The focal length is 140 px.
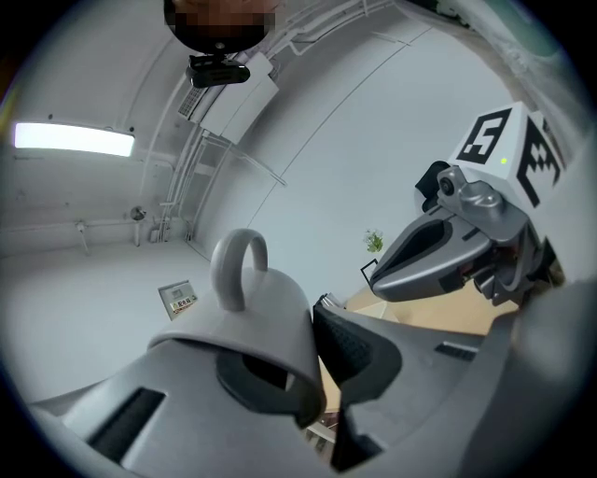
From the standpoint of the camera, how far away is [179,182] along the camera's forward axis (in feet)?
4.546

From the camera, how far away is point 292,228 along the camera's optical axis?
140.7 centimetres

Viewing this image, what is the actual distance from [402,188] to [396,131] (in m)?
0.527

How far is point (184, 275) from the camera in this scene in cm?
160.9

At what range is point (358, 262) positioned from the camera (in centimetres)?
118.1

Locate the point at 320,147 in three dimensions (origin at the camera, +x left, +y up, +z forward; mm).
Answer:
(-195, 868, 1201)

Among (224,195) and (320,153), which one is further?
(224,195)

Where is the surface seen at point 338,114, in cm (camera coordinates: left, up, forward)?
(-37.1, 121.1, 108.0)

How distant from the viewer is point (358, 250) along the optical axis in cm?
117.3

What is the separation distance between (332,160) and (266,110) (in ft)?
3.817

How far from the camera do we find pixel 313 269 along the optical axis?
1363mm

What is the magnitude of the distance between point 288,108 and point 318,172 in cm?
91.7

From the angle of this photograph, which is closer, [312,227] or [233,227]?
[312,227]

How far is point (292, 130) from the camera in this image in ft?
4.217

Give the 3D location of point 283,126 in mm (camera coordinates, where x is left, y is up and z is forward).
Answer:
(188, 1255, 1322)

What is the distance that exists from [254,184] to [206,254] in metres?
1.442

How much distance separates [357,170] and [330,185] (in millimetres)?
271

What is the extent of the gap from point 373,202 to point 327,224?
0.441 metres

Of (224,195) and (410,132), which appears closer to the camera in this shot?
(410,132)

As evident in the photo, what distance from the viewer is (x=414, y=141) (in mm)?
850

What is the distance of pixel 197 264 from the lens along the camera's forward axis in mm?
1869
